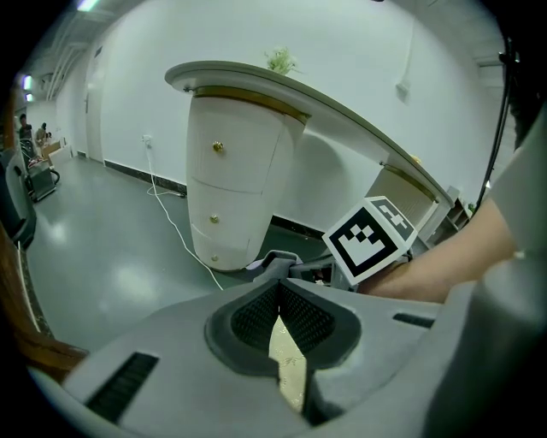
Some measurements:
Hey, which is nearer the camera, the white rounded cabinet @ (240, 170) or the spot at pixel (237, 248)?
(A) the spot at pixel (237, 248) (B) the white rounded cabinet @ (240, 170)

(B) the white rounded cabinet @ (240, 170)

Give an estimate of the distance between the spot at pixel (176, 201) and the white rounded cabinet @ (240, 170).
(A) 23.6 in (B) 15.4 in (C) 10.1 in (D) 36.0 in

(D) 36.0 in

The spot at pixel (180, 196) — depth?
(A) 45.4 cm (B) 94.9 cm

(B) 94.9 cm

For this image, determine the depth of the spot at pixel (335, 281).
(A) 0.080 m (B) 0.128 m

(B) 0.128 m

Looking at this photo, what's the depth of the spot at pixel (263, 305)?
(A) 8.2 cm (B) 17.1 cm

(A) 8.2 cm

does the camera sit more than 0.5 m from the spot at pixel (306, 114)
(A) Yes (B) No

(B) No

